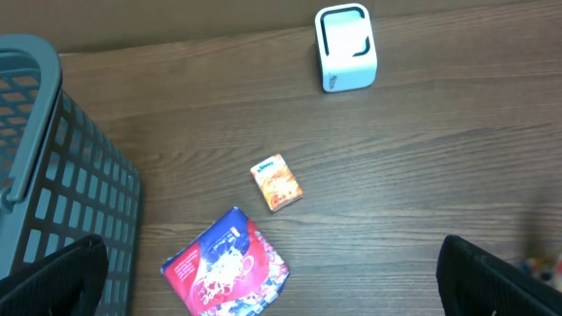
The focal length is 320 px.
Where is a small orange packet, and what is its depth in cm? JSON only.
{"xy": [275, 179], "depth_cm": 47.5}
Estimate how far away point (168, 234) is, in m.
0.492
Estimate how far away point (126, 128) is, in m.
0.586
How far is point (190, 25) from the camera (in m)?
0.636
